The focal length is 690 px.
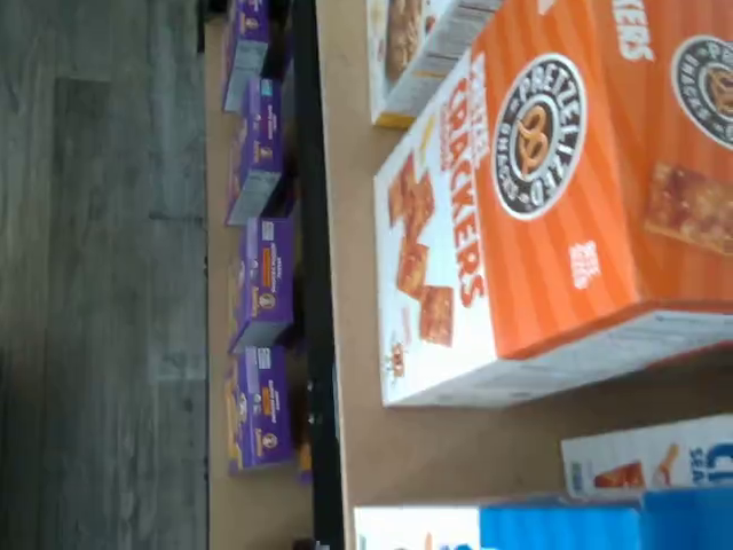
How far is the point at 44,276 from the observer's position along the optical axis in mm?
1029

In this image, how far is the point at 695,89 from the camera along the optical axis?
0.704 feet

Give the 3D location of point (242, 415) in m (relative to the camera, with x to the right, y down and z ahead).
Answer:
(-0.163, 0.155, 0.840)

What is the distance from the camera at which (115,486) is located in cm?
97.6

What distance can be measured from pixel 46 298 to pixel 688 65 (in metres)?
0.996

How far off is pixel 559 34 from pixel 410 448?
22.5cm

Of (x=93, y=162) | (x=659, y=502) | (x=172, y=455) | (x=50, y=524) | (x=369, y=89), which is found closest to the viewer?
(x=659, y=502)

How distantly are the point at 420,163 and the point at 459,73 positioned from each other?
0.163 ft

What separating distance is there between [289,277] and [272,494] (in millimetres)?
322

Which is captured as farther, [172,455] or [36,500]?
[172,455]

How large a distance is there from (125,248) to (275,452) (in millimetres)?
470

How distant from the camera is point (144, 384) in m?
1.029

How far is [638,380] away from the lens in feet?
1.400

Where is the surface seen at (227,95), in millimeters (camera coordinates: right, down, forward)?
(-230, -296, 1070)

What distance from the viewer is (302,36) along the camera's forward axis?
19.13 inches

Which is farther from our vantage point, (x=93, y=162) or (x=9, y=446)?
(x=93, y=162)

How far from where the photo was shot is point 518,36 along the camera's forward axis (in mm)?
258

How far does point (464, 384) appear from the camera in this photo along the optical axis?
307mm

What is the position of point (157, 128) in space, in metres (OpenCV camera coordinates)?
(-0.366, -0.265, 1.161)

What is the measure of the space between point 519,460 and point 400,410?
75 mm

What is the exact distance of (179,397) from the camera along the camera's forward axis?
1.040 m

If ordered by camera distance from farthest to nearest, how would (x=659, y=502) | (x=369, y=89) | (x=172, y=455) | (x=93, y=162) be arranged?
1. (x=93, y=162)
2. (x=172, y=455)
3. (x=369, y=89)
4. (x=659, y=502)

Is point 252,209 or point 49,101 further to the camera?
point 49,101
